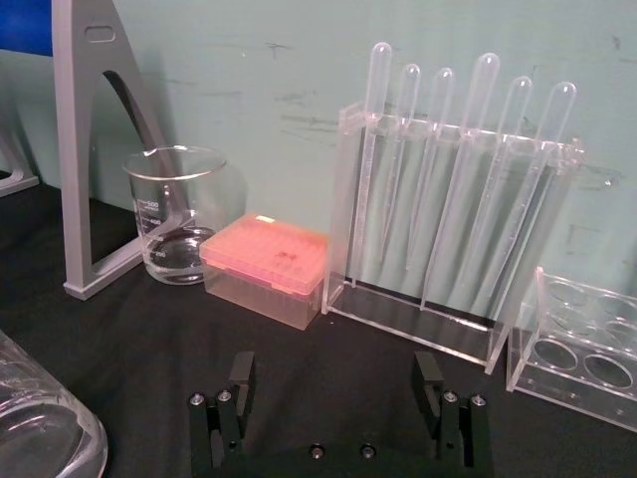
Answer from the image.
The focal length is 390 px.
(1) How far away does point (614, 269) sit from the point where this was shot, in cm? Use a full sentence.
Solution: In camera coordinates, point (614, 269) has a depth of 31.2 cm.
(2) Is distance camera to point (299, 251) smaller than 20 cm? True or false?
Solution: false
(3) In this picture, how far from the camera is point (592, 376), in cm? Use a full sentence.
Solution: Point (592, 376) lies at roughly 29.4 cm from the camera.
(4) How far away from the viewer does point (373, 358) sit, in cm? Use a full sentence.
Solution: From the viewpoint of this photo, point (373, 358) is 32.8 cm away.
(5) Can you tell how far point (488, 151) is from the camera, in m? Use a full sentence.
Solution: Looking through the camera, point (488, 151) is about 0.295 m away.
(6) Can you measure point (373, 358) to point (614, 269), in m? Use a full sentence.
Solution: The real-world distance between point (373, 358) and point (614, 269) is approximately 0.207 m.
